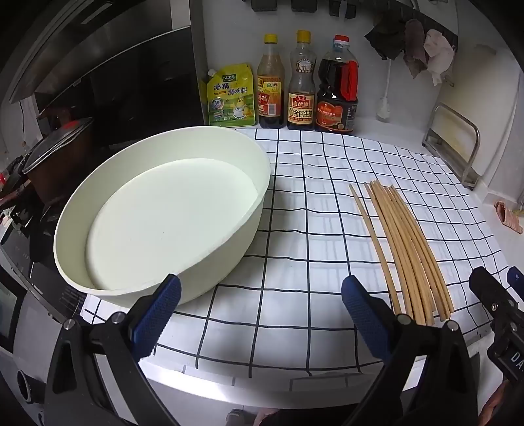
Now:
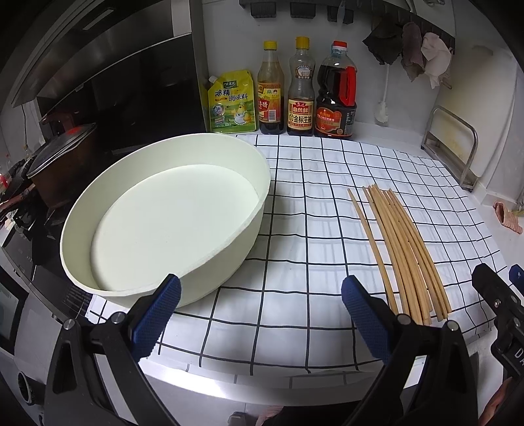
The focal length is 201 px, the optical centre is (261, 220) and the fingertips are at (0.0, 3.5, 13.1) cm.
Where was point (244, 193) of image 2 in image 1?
[243, 188]
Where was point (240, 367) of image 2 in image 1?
[239, 369]
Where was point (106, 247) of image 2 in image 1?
[101, 245]
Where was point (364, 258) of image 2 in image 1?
[366, 255]
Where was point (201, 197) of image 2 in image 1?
[198, 192]
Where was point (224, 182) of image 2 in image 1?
[222, 176]
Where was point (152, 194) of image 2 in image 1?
[148, 189]
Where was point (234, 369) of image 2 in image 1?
[232, 371]
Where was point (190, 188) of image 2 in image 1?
[187, 182]
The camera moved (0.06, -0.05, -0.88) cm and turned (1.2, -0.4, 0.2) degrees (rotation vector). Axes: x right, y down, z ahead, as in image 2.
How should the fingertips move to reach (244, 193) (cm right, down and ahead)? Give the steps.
In image 1: (243, 188)
Lens distortion: small
Corrected for the turn = (243, 188) rotated by (-1.2, 0.4, -0.2) degrees = (244, 192)
Shift in y = 192 - 193 = -1 px, too small to triangulate
Depth by eye ~ 27.8 cm
Right of the camera = (x - centre x) * depth / focal length = (244 - 261) * 27.8 / 201 = -2.4 cm
Down from the camera = (y - centre y) * depth / focal length = (193 - 220) * 27.8 / 201 = -3.7 cm
Offset = (right, down, depth) - fingertips = (-2.4, -3.7, 27.8) - (0.0, 3.5, 13.1) = (-2.4, -7.2, 14.7) cm
Between the fingers? no
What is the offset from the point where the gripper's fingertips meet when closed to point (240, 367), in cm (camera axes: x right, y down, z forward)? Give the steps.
In image 1: (239, 369)
Lens distortion: too large to triangulate
Depth by eye ~ 13.9 cm
Right of the camera ~ -1.8 cm
Down from the camera ~ 12.6 cm
Offset = (right, down, depth) - fingertips = (-1.8, 12.6, 13.9) - (0.0, 3.5, 13.1) = (-1.8, 9.1, 0.8) cm
Between the fingers? no
